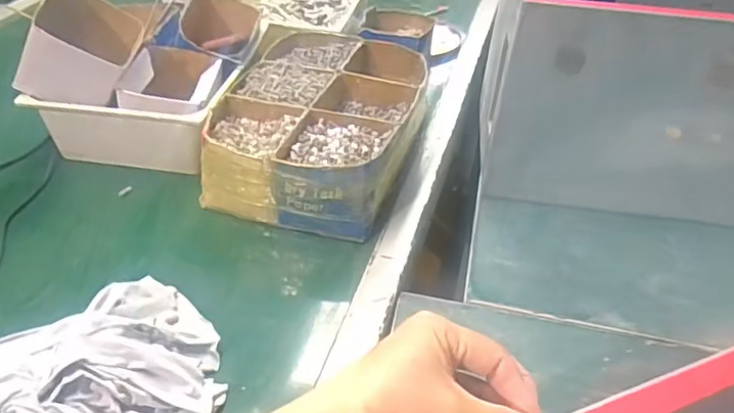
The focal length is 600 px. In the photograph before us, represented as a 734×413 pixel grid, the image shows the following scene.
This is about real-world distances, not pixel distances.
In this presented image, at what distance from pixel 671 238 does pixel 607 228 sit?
0.09m

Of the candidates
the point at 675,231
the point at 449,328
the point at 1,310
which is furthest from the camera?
the point at 675,231

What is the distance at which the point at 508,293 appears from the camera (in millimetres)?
785

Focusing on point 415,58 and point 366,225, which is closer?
point 366,225

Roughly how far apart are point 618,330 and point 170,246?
0.59m

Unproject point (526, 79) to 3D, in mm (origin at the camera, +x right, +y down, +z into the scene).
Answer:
(219, -174, 824)

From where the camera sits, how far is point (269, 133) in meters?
0.90

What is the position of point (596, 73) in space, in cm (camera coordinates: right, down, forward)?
(30.7, -17.8, 80.7)

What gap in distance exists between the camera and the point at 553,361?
706 millimetres

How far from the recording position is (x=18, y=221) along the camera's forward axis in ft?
2.77

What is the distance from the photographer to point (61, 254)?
0.79 meters

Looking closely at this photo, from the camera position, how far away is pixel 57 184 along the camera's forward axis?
907mm

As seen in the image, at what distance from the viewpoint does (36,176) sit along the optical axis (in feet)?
3.00

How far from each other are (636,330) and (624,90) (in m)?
0.32

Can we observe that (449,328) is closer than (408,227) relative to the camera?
Yes

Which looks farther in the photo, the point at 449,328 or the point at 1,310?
the point at 1,310

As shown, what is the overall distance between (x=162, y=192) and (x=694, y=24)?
0.76m

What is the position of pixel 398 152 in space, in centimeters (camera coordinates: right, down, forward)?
(4.5, -7.8, 87.6)

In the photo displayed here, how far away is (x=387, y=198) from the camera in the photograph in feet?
2.97

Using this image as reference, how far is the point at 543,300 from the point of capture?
78.0cm

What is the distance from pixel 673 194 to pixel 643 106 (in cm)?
15.6

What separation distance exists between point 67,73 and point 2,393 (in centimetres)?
47.5

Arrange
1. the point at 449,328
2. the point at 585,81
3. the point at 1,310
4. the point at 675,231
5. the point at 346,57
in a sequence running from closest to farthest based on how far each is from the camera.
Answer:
the point at 449,328, the point at 1,310, the point at 585,81, the point at 675,231, the point at 346,57
